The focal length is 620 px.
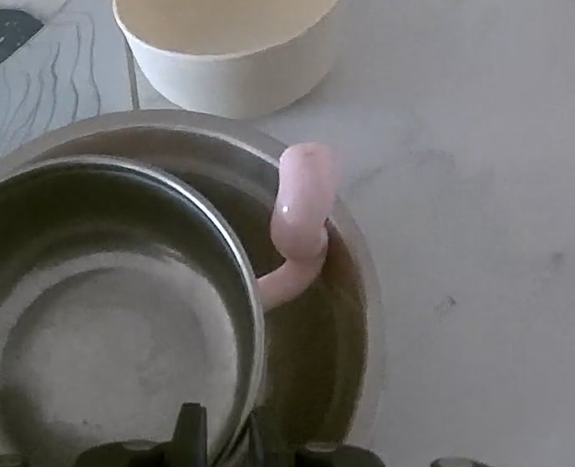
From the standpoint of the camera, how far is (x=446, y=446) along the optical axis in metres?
0.230

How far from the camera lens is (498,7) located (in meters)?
0.343

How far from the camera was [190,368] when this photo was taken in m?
0.181

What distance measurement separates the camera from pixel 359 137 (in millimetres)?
302

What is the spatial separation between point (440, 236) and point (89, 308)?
0.157 metres

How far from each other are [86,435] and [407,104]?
0.222 m

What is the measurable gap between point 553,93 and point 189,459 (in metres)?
0.288

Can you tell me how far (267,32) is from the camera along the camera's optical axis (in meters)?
0.341

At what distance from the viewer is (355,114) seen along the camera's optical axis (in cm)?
30.9

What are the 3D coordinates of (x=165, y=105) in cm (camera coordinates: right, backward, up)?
(-6.3, -32.0, 6.8)

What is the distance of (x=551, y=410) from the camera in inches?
9.19

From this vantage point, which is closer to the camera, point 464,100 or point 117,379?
point 117,379

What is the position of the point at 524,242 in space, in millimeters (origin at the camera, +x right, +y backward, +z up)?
(108, -270, -3)

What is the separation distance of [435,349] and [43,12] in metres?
0.318

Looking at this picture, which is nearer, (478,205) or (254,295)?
(254,295)

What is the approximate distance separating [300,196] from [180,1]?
196 millimetres

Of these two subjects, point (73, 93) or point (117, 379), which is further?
point (73, 93)

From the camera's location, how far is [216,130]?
201 mm

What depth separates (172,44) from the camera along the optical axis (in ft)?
1.043

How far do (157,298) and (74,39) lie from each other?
0.234 meters

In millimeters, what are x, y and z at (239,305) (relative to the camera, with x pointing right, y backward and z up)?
(-13, -173, -20)

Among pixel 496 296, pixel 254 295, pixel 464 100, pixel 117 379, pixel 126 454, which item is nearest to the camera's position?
pixel 126 454

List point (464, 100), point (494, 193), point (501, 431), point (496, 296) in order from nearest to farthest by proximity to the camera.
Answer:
1. point (501, 431)
2. point (496, 296)
3. point (494, 193)
4. point (464, 100)
